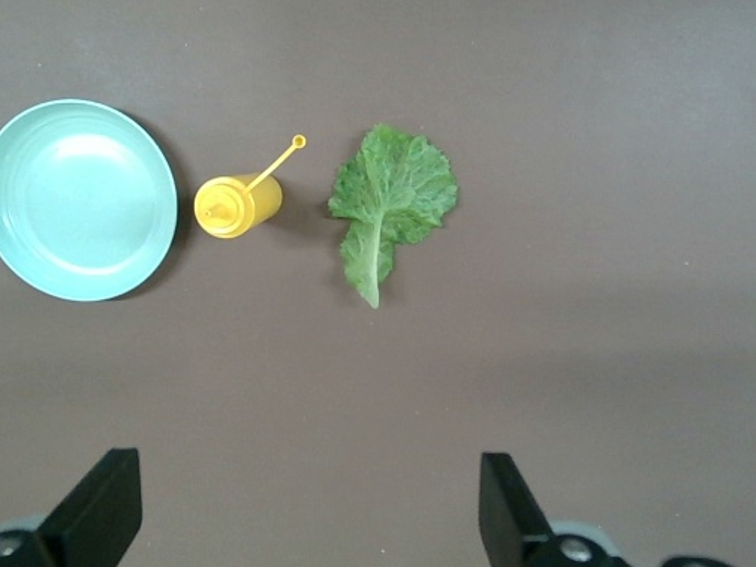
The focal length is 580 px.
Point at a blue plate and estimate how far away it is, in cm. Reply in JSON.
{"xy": [75, 186], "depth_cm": 58.3}
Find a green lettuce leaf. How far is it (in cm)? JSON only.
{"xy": [395, 192], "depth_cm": 56.0}
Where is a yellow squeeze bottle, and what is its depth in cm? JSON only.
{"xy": [232, 204], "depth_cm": 43.3}
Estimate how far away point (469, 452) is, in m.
0.623
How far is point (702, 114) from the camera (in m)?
0.557
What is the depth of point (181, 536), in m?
0.651
